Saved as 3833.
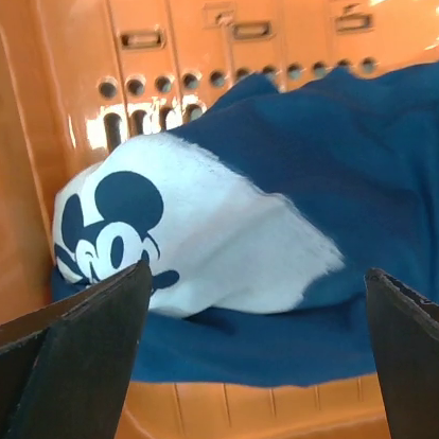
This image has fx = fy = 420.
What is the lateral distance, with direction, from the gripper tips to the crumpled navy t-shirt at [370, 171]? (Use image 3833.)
2.2in to the right
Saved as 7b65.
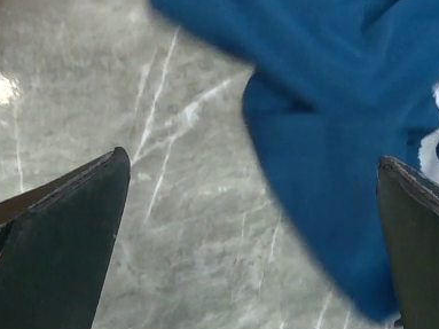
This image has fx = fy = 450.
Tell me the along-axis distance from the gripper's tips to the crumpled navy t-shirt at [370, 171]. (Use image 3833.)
~3.3in
